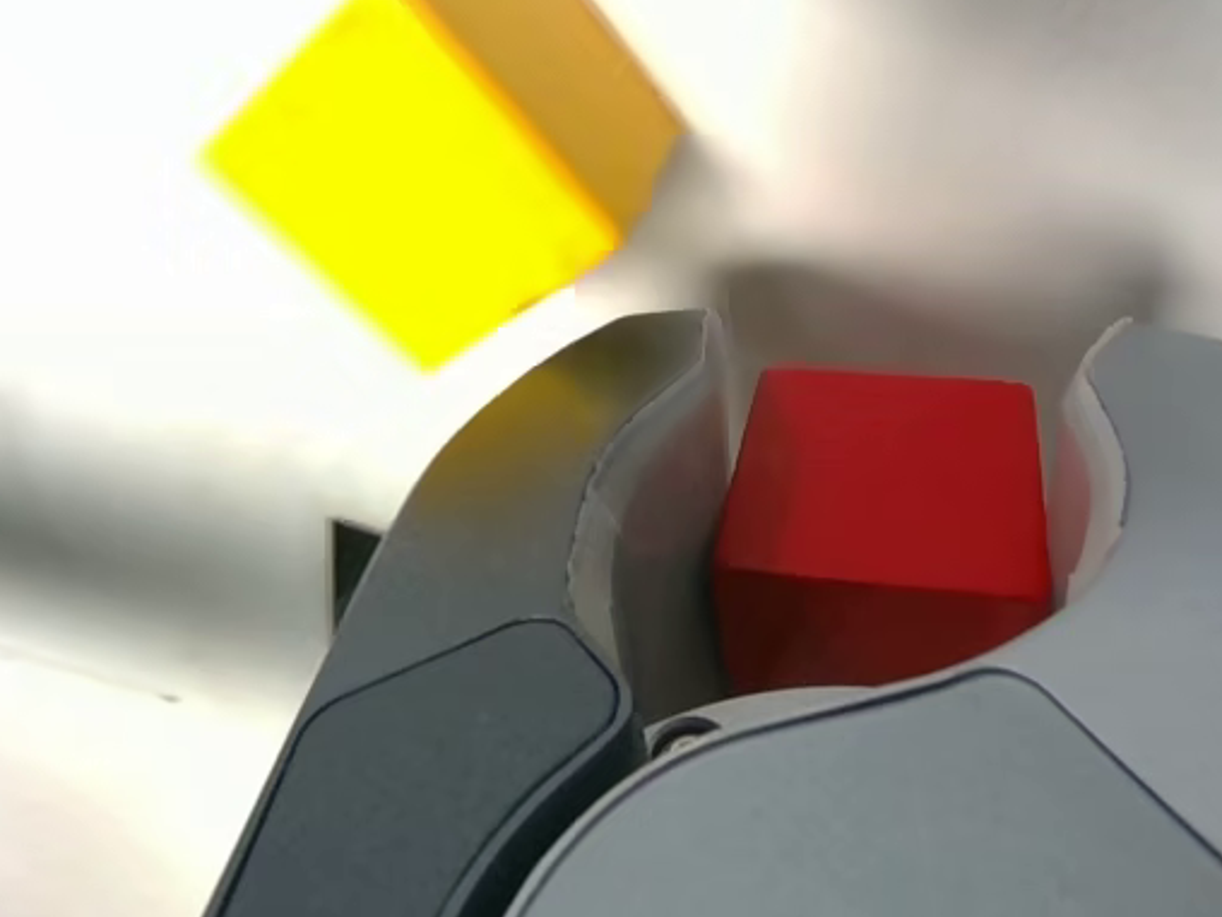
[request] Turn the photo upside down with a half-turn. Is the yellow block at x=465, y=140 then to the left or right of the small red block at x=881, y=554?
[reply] right
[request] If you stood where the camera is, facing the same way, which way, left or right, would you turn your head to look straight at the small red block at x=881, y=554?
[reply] right
